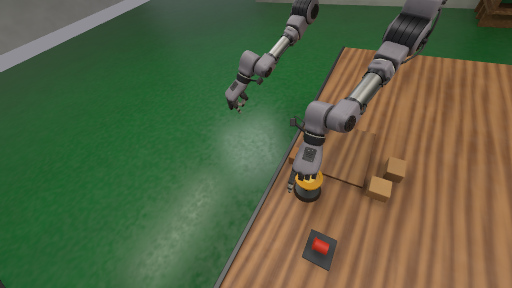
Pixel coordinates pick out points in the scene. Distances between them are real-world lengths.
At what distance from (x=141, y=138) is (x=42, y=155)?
1.151 metres

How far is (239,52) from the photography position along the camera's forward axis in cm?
330.9

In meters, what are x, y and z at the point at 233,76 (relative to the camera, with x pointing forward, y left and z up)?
(2.881, 0.314, 0.942)

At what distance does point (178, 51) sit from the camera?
142.41 inches

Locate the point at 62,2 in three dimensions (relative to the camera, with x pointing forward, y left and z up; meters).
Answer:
(5.275, 4.945, 3.616)

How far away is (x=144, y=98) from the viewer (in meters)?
2.810

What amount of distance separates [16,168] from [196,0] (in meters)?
5.286

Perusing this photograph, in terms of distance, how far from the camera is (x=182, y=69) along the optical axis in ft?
10.465

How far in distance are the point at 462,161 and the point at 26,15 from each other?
7.974m

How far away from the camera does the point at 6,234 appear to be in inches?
69.05

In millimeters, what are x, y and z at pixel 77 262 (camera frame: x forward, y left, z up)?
(1531, 1324, -879)

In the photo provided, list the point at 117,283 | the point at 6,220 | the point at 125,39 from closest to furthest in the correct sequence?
1. the point at 117,283
2. the point at 6,220
3. the point at 125,39

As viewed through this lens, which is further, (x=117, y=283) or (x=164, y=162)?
(x=164, y=162)

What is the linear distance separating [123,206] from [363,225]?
1872mm

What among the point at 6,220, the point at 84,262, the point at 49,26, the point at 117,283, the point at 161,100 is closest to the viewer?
the point at 117,283

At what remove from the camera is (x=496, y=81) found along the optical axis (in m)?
1.088

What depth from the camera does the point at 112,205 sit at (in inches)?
71.03

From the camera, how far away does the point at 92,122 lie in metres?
2.612

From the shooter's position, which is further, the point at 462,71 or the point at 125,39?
the point at 125,39

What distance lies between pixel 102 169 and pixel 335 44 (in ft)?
11.158

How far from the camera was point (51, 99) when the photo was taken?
3109 millimetres

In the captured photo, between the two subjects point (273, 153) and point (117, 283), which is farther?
point (273, 153)

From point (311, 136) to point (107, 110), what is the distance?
3052 mm
